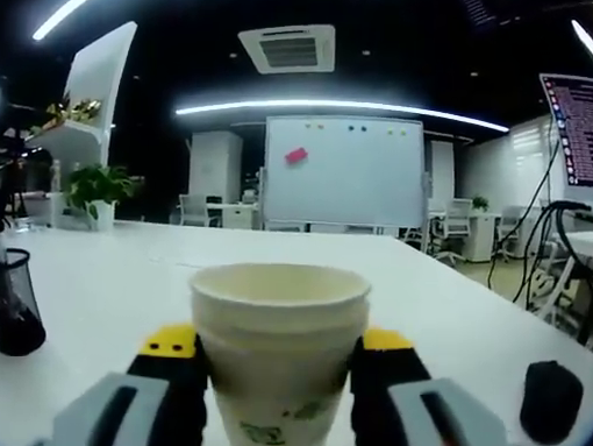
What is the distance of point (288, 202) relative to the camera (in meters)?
1.330

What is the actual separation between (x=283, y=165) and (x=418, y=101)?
3.856 metres

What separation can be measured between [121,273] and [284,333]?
0.497 meters

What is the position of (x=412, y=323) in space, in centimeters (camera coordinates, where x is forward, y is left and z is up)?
(28.7, -15.8, -13.7)

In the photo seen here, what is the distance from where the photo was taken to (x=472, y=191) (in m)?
5.039

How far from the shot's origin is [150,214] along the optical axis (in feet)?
15.655

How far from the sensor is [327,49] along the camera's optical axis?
2122 millimetres

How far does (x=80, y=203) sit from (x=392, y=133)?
5.252 feet

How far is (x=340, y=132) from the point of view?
1250mm

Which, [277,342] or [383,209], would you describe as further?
[383,209]

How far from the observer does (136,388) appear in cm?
4.5

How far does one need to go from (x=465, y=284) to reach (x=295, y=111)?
5.208 meters

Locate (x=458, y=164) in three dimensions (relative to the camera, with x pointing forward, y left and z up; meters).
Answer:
(5.644, -4.585, 1.543)

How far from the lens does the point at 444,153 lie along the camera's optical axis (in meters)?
5.346

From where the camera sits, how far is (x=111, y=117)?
1.048m

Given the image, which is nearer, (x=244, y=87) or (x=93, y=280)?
(x=93, y=280)

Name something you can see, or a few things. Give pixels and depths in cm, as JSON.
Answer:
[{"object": "stacked paper cups", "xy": [279, 354], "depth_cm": 6.5}]
